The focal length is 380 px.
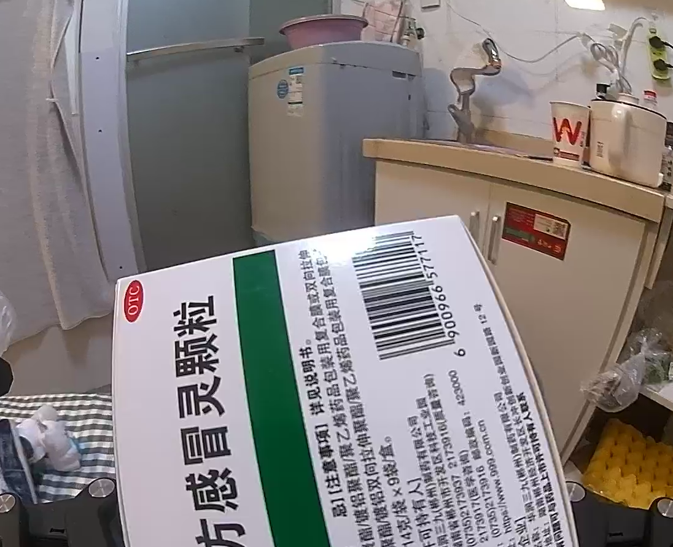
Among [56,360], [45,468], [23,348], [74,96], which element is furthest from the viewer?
[56,360]

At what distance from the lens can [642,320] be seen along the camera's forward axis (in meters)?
0.580

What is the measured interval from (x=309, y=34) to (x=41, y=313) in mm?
1277

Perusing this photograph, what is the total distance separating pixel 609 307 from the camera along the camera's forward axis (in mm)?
573

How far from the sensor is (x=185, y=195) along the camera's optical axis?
128.0 cm

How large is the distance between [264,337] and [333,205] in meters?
1.024

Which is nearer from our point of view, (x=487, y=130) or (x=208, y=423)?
(x=208, y=423)

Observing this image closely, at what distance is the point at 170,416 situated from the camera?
0.197 ft

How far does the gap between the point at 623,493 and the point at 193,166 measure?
1.625m

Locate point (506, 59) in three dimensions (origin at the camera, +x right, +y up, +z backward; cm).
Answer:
(52.5, 68.5, -97.2)

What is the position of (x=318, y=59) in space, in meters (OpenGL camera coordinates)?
(-0.048, 0.580, -0.908)

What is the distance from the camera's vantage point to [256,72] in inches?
44.74

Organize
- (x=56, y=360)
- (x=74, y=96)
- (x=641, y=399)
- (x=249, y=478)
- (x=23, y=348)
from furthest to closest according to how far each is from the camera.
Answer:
(x=56, y=360) → (x=23, y=348) → (x=74, y=96) → (x=641, y=399) → (x=249, y=478)

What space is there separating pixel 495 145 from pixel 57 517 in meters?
1.258

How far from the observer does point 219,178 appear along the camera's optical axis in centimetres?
133.6

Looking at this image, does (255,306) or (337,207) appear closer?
(255,306)

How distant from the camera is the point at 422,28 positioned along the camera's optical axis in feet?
3.847

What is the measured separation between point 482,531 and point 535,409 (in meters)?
0.025

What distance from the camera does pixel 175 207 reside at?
4.160 feet

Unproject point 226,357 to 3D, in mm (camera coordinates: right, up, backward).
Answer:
(-20, -15, -66)

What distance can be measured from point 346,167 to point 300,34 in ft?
1.763

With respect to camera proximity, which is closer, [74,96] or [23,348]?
[74,96]

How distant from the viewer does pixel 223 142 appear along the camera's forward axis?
1.295 m
